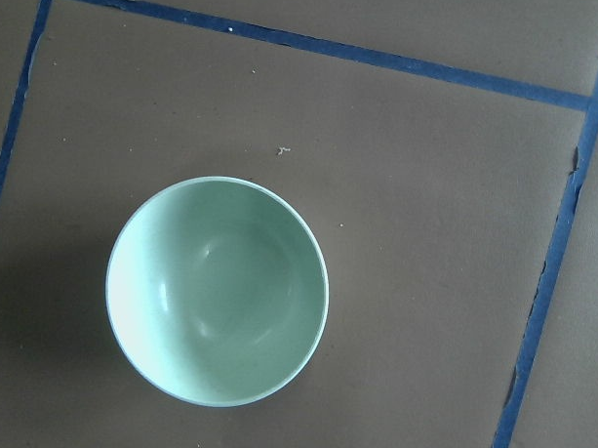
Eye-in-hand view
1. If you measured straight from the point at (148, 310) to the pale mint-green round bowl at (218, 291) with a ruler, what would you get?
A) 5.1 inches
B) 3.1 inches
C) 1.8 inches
C
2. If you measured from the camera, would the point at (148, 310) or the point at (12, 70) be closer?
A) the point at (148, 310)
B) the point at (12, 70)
A
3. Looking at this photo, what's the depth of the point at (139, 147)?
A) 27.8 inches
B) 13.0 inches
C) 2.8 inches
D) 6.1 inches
B
